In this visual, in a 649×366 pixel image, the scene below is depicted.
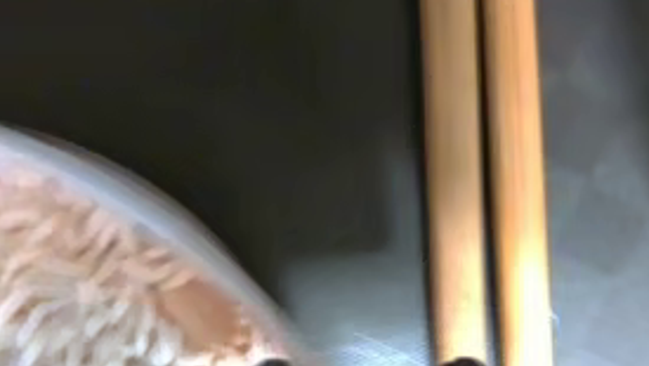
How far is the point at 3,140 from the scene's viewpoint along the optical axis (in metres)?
0.106

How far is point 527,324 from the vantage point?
0.120 m

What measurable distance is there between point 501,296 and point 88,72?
70mm

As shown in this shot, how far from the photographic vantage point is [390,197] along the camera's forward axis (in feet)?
0.379

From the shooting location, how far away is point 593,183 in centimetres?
11.7

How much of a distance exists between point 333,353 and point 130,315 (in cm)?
3.2

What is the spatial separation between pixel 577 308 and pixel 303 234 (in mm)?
46

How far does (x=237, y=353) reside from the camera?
111 mm

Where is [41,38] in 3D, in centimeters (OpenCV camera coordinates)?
(-3.9, -2.0, 10.6)

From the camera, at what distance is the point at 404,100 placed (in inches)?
4.42

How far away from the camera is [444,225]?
0.116m

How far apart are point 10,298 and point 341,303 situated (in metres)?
0.047

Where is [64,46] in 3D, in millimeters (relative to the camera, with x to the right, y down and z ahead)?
(-36, -19, 107)

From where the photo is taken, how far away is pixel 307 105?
111 mm

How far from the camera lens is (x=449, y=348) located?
0.121 meters

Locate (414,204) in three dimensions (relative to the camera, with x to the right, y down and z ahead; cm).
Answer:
(1.4, 0.3, 11.6)

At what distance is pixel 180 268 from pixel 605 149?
2.59 inches
